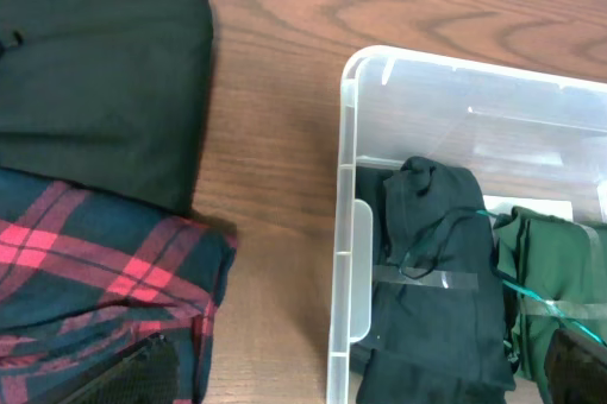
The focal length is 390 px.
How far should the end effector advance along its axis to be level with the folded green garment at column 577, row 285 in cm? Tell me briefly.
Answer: Roughly 17.9 centimeters.
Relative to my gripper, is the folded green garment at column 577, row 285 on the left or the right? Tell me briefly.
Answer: Going by the photo, right.
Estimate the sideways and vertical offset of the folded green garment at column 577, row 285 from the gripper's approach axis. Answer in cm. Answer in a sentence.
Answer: Go 17.9 centimeters right and 11.4 centimeters down.
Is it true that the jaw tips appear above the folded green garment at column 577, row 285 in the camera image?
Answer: No.
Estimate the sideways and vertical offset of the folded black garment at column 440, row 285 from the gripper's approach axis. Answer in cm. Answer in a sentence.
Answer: It's 6.8 centimeters right and 11.0 centimeters down.
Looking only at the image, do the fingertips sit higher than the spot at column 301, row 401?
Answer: Yes.
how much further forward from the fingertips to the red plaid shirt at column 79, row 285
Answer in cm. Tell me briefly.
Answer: Roughly 13.3 centimeters ahead of the tips.
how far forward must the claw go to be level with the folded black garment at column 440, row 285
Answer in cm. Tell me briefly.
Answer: Looks like 17.5 centimeters.
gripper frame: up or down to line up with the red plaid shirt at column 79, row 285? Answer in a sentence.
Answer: Shift down.
